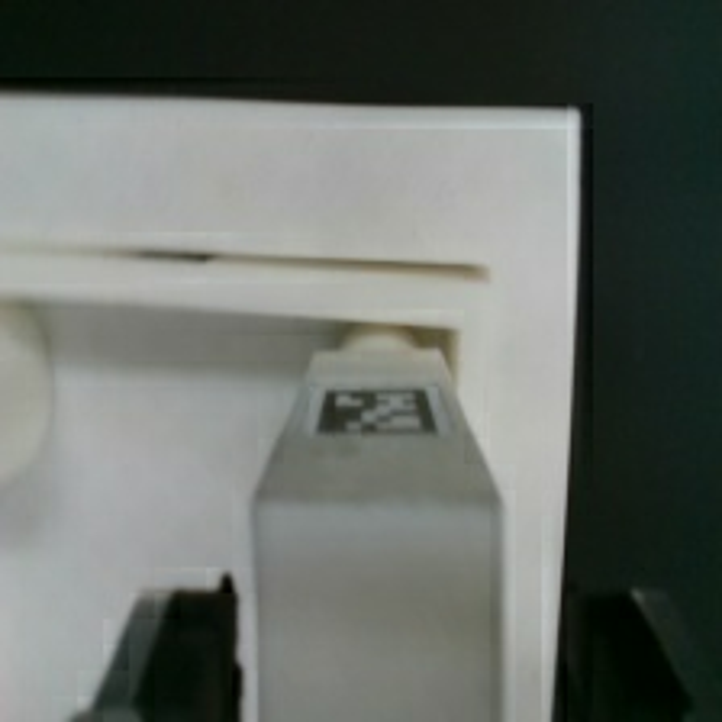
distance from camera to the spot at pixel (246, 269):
0.120 metres
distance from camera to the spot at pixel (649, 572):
0.154 metres
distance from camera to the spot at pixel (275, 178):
0.117 metres
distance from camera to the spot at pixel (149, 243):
0.120 metres
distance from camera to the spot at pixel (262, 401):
0.149 metres
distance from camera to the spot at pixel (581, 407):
0.150 metres
